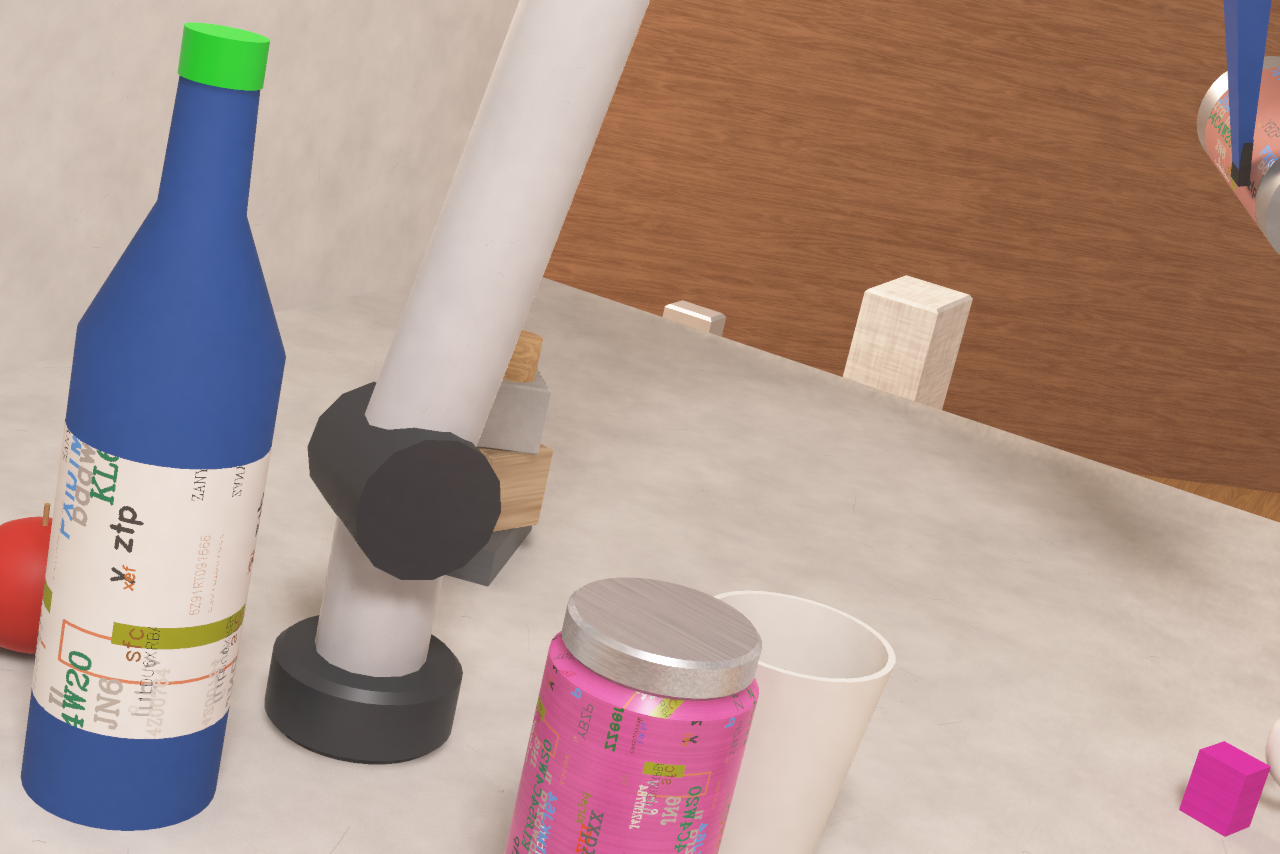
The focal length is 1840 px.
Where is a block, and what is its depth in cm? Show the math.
Location: (1224, 788)
Edge pixels: (1210, 828), (1238, 749)
Span in pixels = sqrt((1238 - 1210)^2 + (828 - 749)^2) = 84 px
Actual span ≈ 4.1 cm
Distance = focal length * actual span / span in pixels = 1840 * 4.1 / 84 = 89.8 cm
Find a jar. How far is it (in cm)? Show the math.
Location: (638, 723)
Edge pixels: (536, 706), (743, 752)
Span in pixels = sqrt((743 - 536)^2 + (752 - 706)^2) = 212 px
Actual span ≈ 7.4 cm
Distance = focal length * actual span / span in pixels = 1840 * 7.4 / 212 = 64.2 cm
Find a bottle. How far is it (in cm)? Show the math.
Location: (161, 478)
Edge pixels: (104, 828), (231, 27)
Span in pixels = sqrt((231 - 104)^2 + (828 - 27)^2) = 811 px
Actual span ≈ 30.5 cm
Distance = focal length * actual span / span in pixels = 1840 * 30.5 / 811 = 69.2 cm
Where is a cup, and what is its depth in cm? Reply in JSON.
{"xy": [801, 719], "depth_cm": 73.2}
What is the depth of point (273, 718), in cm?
79.8
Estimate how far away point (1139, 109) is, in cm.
411.7
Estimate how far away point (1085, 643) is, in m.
1.109
